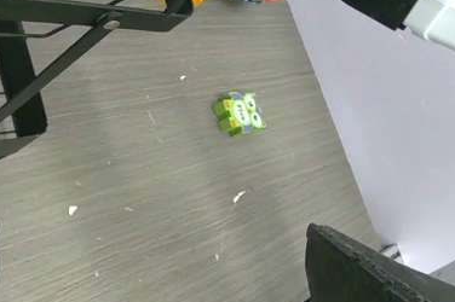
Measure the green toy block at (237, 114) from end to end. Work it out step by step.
Physical span: about 5.5 cm
Endpoints: (230, 91), (244, 133)
Span in the image = sqrt((244 - 230)^2 + (133 - 91)^2) = 44 px
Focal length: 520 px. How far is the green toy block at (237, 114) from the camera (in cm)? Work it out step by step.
Distance from the camera = focal length * physical span / span in the image = 520 * 5.5 / 44 = 65.0 cm
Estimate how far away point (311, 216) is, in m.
0.719
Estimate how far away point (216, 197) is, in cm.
60.9
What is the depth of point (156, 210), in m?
0.547
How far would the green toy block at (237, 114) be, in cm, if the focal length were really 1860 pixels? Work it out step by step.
Distance from the camera = focal length * physical span / span in the image = 1860 * 5.5 / 44 = 232.5 cm
